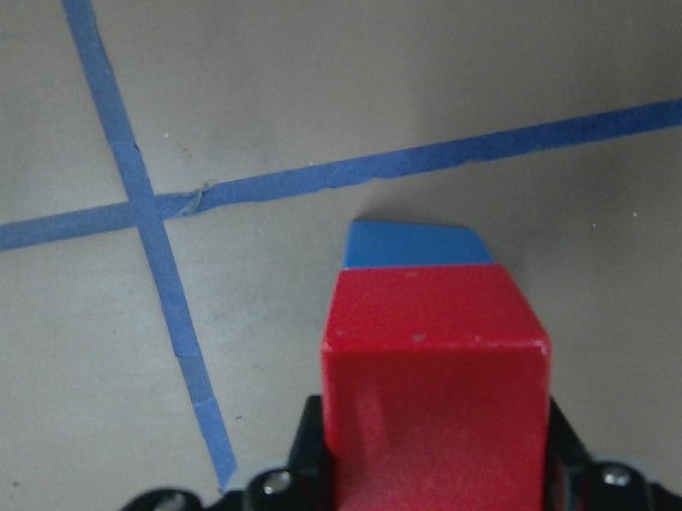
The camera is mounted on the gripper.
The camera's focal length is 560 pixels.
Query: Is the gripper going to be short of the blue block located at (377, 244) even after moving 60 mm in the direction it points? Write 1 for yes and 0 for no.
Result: 0
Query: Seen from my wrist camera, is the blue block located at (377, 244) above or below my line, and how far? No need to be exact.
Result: 47 mm up.
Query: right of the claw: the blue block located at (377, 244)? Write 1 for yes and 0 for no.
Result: 0
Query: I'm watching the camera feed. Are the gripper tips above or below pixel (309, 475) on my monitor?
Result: Above.
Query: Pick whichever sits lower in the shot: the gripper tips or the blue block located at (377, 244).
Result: The gripper tips.
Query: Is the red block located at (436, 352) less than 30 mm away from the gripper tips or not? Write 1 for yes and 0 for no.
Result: 0
